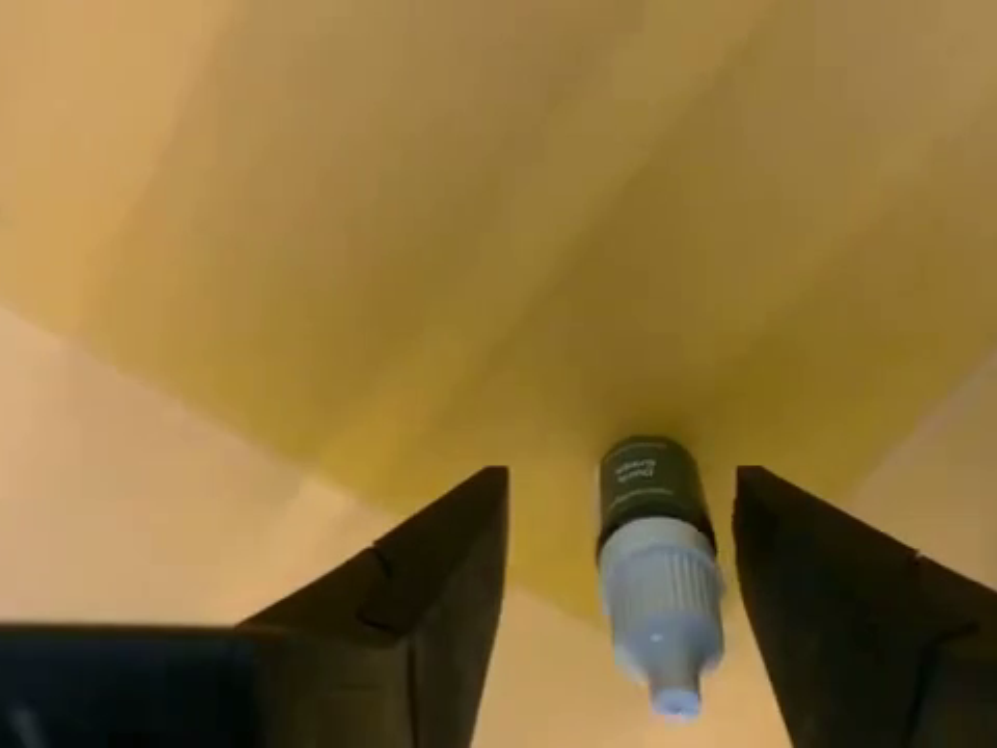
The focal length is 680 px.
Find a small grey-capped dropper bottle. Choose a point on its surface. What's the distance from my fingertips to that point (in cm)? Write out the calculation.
Where the fingertips would meet: at (616, 498), depth ~ 11.0 cm
Small grey-capped dropper bottle: at (661, 582), depth ~ 8.6 cm
Ahead = object depth - fingertip depth = 8.6 - 11.0 = -2.4 cm
Right of the fingertips ~ 0.4 cm
Down from the fingertips ~ 0.7 cm
Straight-line distance = sqrt(ahead**2 + right**2 + down**2) = sqrt((-2.4)**2 + 0.4**2 + 0.7**2) = 2.5 cm
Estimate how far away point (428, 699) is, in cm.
6.6
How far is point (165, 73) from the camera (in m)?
0.101
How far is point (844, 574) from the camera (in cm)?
6.9
